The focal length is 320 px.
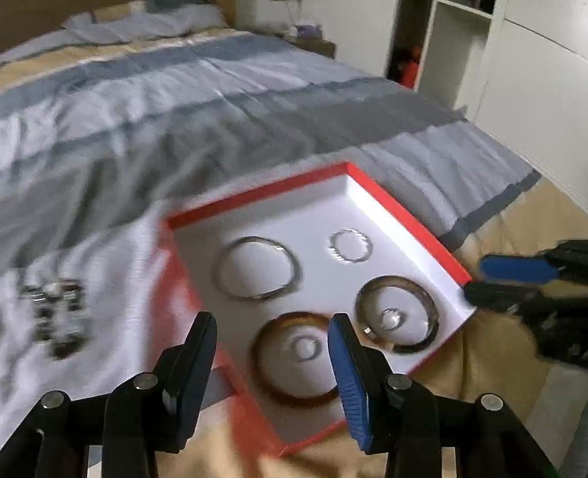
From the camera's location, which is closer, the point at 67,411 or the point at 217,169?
the point at 67,411

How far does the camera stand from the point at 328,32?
5.267 ft

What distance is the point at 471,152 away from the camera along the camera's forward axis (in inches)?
18.77

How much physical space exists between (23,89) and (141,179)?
78.6cm

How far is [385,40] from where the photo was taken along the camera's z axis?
1.325 m

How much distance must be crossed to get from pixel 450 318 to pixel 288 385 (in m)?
0.154

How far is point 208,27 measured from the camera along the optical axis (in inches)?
45.17

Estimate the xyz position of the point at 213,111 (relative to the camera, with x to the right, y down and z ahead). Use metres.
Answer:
(-0.131, -0.211, 0.487)

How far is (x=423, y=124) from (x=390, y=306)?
41.0 cm

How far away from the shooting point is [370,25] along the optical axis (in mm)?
1348

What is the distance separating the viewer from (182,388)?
72 mm

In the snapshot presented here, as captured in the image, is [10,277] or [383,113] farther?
[383,113]

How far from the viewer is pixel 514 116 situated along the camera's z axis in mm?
972

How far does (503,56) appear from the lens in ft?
2.909

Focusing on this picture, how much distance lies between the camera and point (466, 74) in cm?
149.6

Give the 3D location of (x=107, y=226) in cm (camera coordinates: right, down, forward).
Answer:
(-18.6, -1.3, 28.0)

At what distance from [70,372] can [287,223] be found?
23.7cm

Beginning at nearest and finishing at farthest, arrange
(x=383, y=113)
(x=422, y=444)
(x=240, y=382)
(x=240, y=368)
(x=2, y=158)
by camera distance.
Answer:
1. (x=422, y=444)
2. (x=240, y=382)
3. (x=240, y=368)
4. (x=2, y=158)
5. (x=383, y=113)

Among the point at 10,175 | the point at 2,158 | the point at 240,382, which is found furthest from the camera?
the point at 2,158

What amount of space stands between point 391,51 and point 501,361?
1.566 m

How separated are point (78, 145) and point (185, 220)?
292 mm

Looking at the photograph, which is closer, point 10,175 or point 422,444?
point 422,444

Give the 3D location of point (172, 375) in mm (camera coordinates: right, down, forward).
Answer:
(-33, 38, 77)
